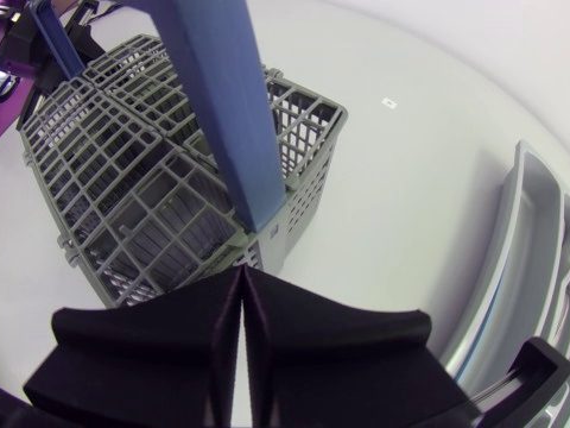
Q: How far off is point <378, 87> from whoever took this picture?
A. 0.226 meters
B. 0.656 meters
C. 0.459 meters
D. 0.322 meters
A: D
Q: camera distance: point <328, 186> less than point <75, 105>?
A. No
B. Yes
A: A
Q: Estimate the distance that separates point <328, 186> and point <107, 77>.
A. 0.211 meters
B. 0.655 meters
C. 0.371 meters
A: A
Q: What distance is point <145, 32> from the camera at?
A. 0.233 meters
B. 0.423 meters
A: B
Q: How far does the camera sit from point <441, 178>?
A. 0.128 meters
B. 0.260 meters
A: B
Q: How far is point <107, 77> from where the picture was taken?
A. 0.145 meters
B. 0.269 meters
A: A
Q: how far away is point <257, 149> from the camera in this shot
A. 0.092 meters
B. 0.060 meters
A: A
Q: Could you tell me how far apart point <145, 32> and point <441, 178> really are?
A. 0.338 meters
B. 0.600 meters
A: B
